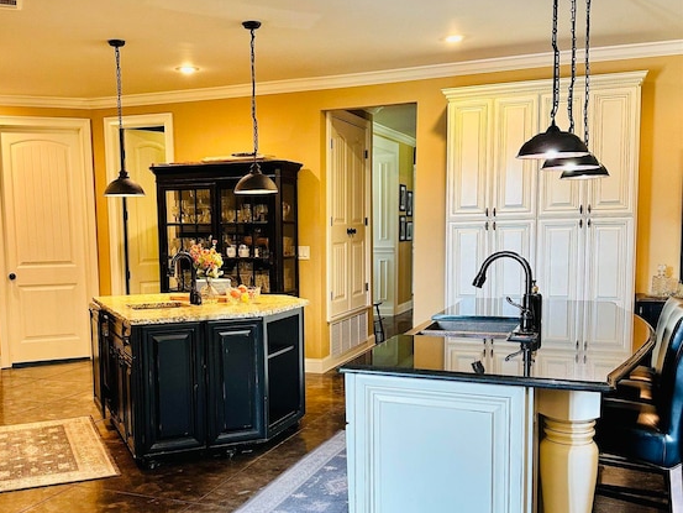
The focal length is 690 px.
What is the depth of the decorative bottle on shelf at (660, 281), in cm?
525.8
